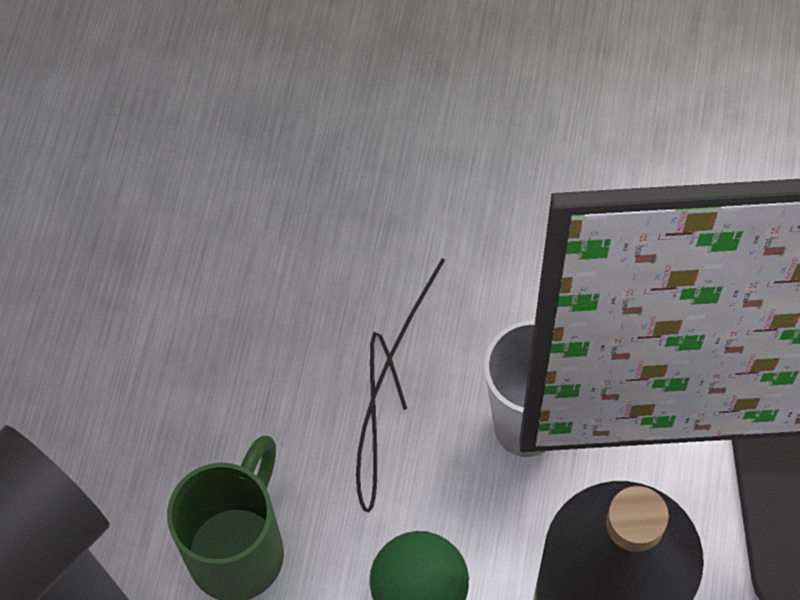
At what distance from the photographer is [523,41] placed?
1.363 m

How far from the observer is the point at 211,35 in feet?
4.497

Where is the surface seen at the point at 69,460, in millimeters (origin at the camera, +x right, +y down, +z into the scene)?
(-234, 114, 1228)

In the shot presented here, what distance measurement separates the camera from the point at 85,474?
48.17 inches

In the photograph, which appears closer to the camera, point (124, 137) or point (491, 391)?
point (491, 391)

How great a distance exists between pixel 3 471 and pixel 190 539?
1.921ft

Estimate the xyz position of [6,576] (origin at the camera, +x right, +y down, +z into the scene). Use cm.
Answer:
(-13.8, 9.7, 60.7)

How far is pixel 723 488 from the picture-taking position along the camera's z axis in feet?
3.970

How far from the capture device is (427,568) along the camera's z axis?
112.3cm

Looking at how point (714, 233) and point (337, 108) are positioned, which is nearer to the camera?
point (714, 233)

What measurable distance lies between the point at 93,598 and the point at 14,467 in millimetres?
78

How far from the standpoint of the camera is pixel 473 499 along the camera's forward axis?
1210 mm

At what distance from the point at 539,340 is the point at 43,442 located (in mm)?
465

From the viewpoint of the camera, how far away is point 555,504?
3.962ft

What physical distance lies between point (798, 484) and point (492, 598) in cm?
22.7

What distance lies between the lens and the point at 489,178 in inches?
51.72

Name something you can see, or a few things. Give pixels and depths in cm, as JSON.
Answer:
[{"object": "ball", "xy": [419, 569], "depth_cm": 112.2}]
